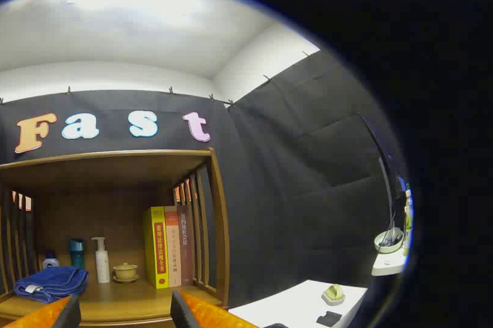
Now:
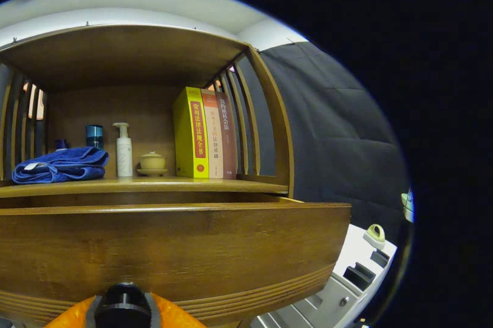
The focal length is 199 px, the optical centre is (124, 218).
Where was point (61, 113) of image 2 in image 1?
[46, 221]
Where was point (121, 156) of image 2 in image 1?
[100, 267]
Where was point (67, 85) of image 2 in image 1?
[49, 191]
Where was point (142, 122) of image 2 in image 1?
[116, 229]
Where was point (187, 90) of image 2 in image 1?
[152, 210]
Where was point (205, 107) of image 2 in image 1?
[167, 226]
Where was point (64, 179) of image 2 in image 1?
[56, 300]
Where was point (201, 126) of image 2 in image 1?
[162, 246]
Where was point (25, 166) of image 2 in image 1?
[25, 287]
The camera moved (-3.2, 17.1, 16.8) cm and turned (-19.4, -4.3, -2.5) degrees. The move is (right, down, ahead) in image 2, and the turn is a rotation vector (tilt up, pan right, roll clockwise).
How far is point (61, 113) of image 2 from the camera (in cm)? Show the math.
Match in image 1: (46, 221)
Lens distortion: too large to triangulate
Depth by eye ≈ 61.3 cm
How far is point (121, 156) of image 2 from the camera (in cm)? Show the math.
Match in image 1: (100, 267)
Lens distortion: too large to triangulate
Depth by eye ≈ 60.8 cm
